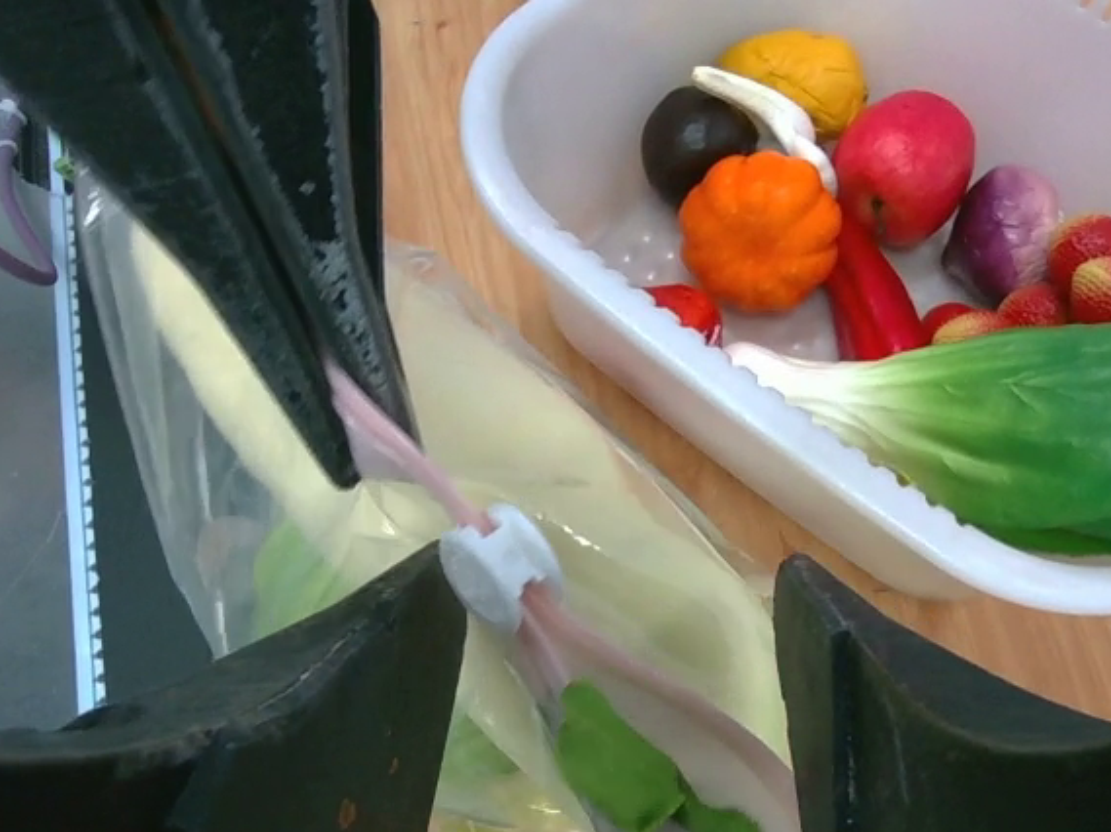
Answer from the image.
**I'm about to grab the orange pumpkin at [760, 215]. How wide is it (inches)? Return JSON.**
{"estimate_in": 3.0}

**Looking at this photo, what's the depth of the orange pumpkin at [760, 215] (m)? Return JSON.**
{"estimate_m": 0.402}

